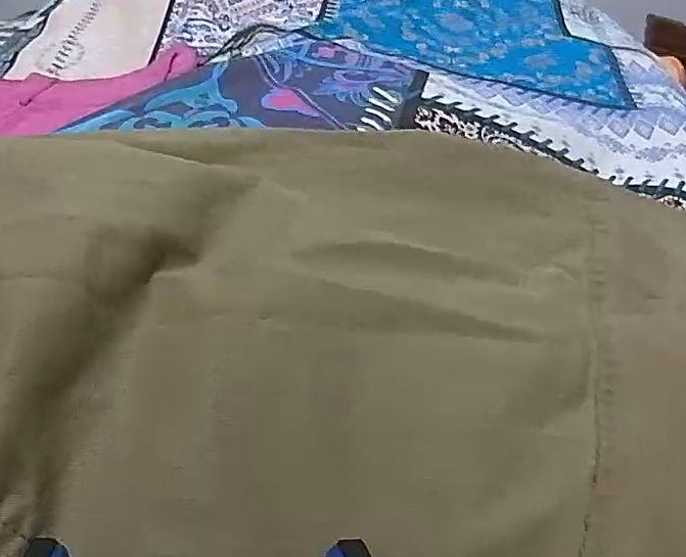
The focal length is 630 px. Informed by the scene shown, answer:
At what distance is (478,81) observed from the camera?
0.416 m

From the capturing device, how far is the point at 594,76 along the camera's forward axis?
1.438ft

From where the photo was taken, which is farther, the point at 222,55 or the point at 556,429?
the point at 222,55

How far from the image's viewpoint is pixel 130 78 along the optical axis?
0.526m

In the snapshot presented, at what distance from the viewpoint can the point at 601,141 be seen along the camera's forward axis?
0.353m

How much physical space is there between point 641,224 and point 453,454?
0.158 metres

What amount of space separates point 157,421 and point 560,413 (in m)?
0.099

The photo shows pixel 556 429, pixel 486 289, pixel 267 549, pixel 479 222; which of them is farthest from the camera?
pixel 479 222

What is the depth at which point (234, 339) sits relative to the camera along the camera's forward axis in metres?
0.151

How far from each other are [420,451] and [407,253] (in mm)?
73

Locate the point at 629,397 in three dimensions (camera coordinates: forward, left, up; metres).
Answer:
(0.161, -0.081, -0.028)

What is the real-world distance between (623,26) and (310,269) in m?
1.611

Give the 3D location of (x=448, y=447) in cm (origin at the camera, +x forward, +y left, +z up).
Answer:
(13.9, -2.5, -3.7)

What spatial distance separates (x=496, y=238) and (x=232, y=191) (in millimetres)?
90

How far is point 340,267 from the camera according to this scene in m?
0.182

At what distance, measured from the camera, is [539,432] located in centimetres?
14.6

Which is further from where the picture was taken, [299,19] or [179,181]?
[299,19]

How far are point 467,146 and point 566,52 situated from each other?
28.3cm

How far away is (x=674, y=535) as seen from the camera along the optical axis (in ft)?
0.419

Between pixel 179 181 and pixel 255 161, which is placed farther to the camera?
pixel 255 161

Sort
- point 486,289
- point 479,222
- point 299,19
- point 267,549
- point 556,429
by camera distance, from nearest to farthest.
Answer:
point 267,549 < point 556,429 < point 486,289 < point 479,222 < point 299,19

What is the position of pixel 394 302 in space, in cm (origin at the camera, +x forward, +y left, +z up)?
(17.3, -1.4, -0.6)

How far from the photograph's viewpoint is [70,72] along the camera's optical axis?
58.1 cm
